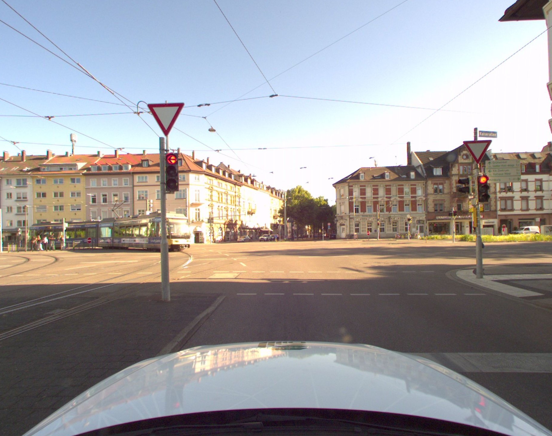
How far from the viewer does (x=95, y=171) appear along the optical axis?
59.0m

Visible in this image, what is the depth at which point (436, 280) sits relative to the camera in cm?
881

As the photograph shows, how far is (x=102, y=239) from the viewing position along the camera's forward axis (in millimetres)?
33126

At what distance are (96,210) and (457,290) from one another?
65.7m

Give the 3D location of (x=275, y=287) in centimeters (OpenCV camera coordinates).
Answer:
(-2, 185, 778)

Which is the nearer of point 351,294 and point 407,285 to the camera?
point 351,294

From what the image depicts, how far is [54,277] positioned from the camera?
10.3m

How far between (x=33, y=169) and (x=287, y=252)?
6560 centimetres

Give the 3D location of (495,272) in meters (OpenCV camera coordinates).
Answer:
(7.35, 1.80, 9.64)

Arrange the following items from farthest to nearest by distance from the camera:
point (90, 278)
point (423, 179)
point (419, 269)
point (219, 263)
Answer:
point (423, 179)
point (219, 263)
point (419, 269)
point (90, 278)

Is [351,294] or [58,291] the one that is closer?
[351,294]

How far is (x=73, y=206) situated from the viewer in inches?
2322

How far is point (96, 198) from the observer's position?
58.9 m

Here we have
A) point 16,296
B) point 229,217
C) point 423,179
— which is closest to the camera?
point 16,296

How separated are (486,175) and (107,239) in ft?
114

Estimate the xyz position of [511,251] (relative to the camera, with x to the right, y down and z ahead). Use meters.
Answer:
(14.82, 2.10, 18.14)

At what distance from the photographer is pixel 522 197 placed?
56777mm

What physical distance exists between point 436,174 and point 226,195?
4543 cm

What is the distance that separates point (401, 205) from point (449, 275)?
51.6m

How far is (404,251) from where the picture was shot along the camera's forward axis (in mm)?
19684

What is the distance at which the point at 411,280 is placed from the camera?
28.6ft

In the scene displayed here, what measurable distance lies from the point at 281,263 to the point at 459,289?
7.59 meters
